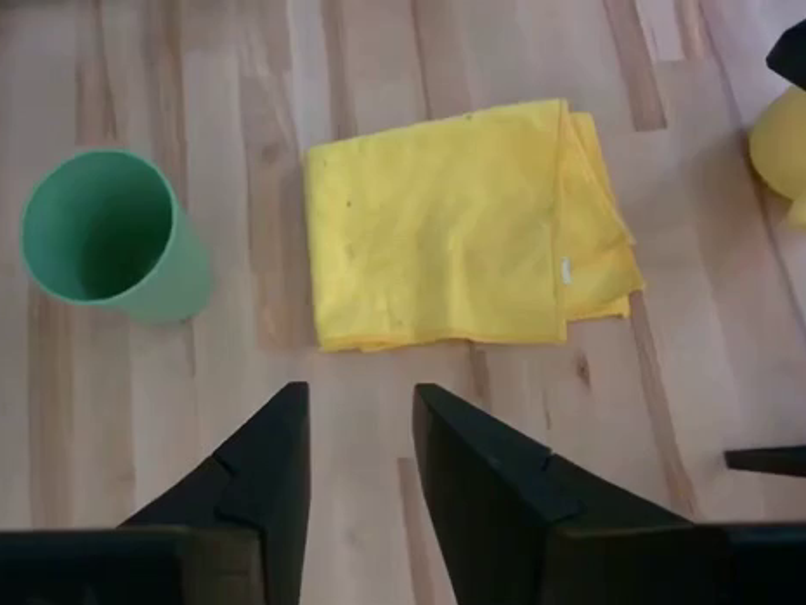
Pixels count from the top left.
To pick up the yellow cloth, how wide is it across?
21.1cm
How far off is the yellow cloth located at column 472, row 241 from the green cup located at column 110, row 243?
24.2cm
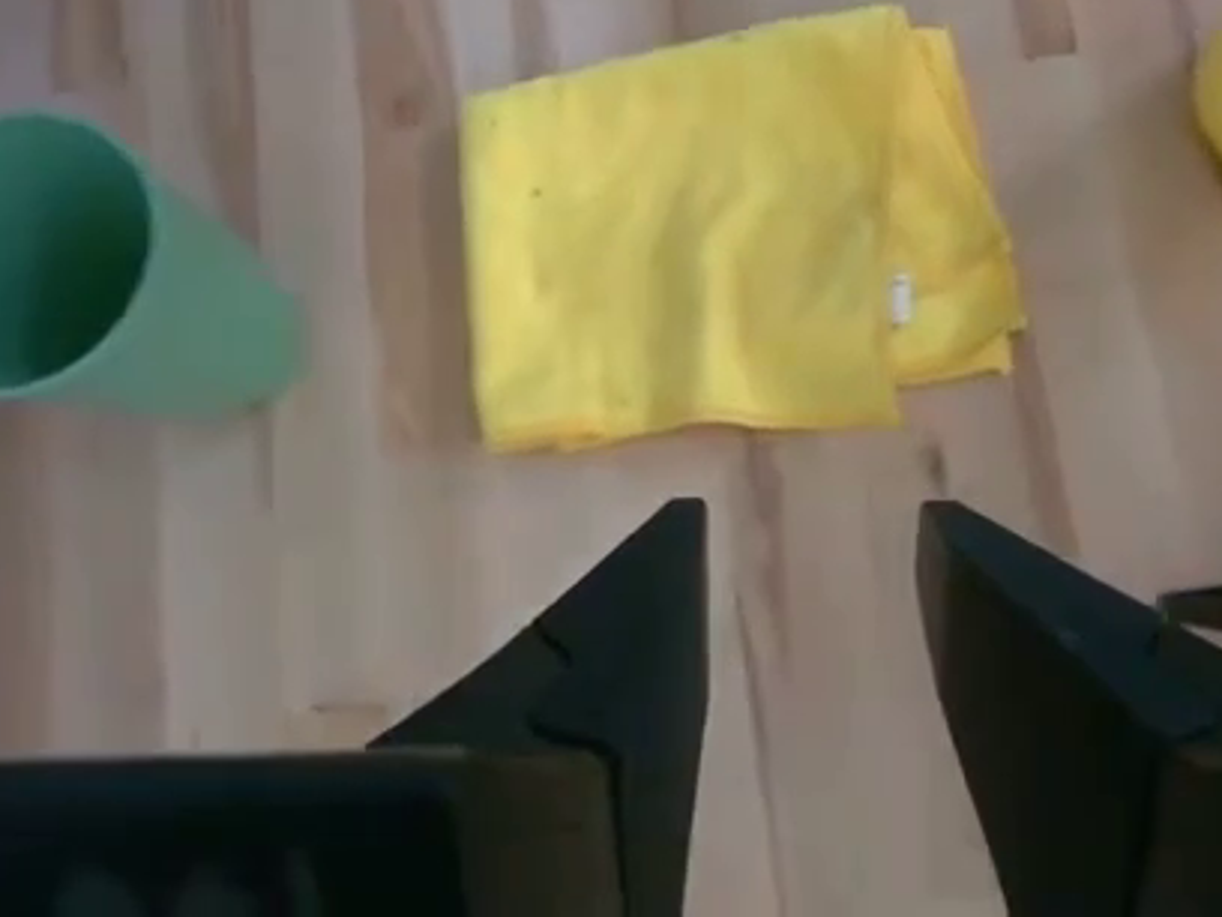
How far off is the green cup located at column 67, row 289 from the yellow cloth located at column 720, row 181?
24.3cm
